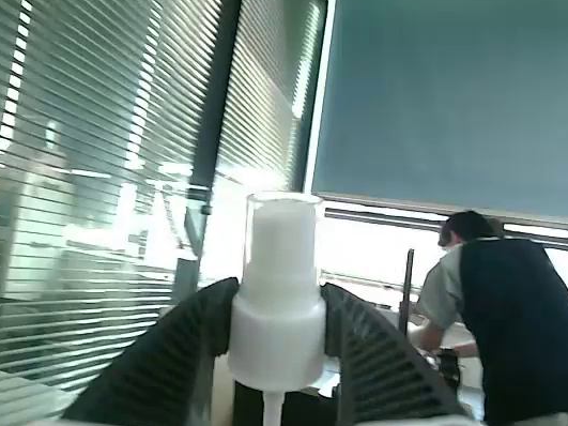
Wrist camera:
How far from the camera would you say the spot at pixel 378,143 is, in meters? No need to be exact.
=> about 2.03 meters
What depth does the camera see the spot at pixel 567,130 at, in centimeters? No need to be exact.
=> about 174 centimeters
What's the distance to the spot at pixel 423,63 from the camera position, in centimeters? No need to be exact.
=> about 196 centimeters
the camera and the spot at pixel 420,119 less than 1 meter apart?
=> no
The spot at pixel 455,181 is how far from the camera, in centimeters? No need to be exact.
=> about 190 centimeters
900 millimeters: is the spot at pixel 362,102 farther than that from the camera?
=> yes
